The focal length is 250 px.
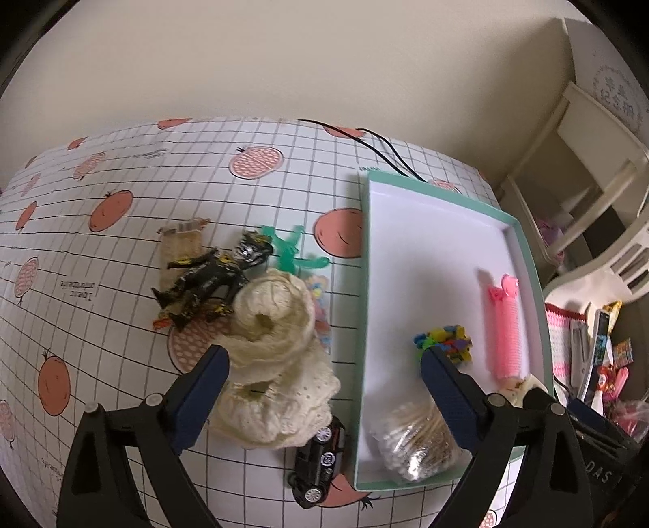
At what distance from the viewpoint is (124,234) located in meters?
0.20

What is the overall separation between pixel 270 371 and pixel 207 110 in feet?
1.47

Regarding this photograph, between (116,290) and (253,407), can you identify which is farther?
(116,290)

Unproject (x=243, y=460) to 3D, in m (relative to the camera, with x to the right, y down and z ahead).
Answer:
(-0.058, 0.132, 0.140)

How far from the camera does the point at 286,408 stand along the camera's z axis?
125mm

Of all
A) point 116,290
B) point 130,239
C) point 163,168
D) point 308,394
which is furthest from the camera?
point 163,168

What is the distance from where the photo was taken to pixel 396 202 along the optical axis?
27.3cm

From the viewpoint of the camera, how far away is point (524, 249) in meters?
0.25

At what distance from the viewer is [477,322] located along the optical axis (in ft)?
0.71

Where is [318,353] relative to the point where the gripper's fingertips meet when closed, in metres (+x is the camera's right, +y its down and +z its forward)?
(-0.003, 0.011, 0.019)

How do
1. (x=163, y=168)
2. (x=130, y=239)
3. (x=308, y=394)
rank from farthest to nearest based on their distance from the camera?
(x=163, y=168), (x=130, y=239), (x=308, y=394)

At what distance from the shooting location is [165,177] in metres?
0.25

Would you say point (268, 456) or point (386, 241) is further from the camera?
point (386, 241)

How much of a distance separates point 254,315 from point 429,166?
0.34 m

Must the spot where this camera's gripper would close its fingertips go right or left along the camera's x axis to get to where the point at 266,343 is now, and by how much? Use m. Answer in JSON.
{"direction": "left", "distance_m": 0.031}

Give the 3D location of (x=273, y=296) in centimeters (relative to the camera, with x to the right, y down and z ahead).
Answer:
(-3.2, 1.1, 15.7)

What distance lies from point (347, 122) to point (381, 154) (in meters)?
0.11

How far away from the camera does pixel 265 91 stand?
12.61 inches

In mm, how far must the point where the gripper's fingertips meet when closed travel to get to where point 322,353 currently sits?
24

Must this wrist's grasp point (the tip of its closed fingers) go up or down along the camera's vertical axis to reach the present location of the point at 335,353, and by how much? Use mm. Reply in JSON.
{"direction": "down", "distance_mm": 23}

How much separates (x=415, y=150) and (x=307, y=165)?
0.19 metres

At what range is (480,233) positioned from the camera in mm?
278

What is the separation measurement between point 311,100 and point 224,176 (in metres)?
0.22

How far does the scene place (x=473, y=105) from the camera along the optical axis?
294 mm

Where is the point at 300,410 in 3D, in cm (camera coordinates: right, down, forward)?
(-1.3, 7.3, 12.5)

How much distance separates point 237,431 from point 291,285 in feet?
0.33

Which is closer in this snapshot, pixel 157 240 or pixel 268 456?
pixel 268 456
